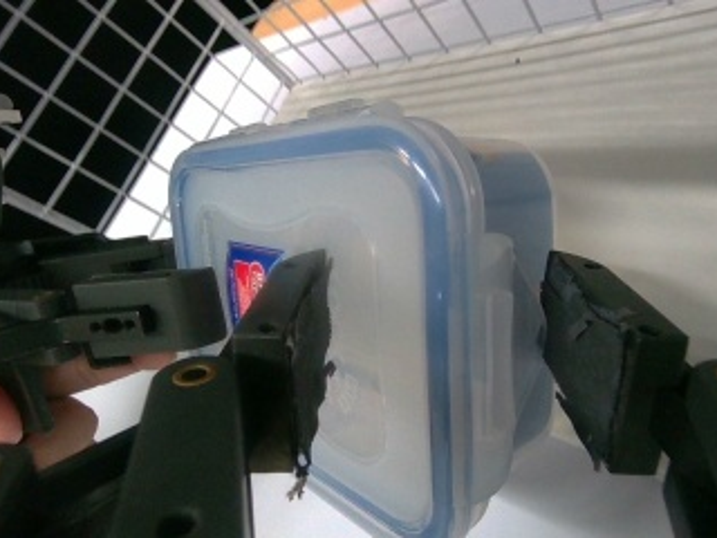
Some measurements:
(1) The container @ <361, 225> closer than 60 mm to the lens? Yes or no?
Solution: No
(2) Which is closer to the camera if you compare pixel <79, 489> and pixel <243, 211>?
Solution: pixel <79, 489>
(3) Please determine whether pixel <34, 362> is closer to the camera than pixel <388, 173>. Yes or no?
Solution: No
